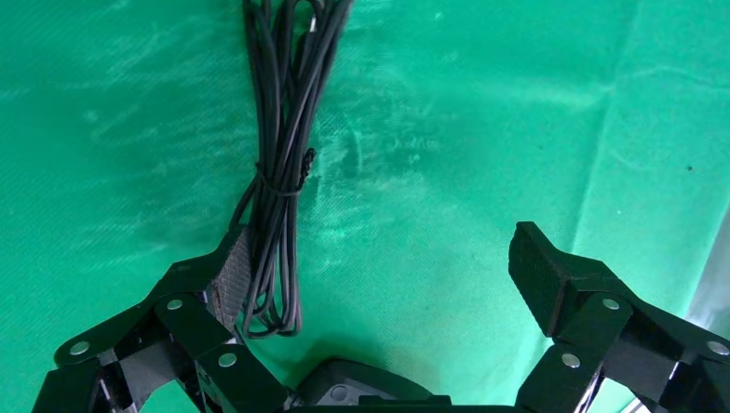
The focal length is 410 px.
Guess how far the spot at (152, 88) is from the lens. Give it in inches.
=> 5.8in
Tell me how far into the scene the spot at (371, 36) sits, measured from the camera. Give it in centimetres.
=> 16.6cm
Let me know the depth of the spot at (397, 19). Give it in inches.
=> 6.6in
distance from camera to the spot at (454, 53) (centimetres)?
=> 17.7cm
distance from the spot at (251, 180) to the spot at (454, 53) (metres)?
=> 0.102m
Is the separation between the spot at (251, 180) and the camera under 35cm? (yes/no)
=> Yes
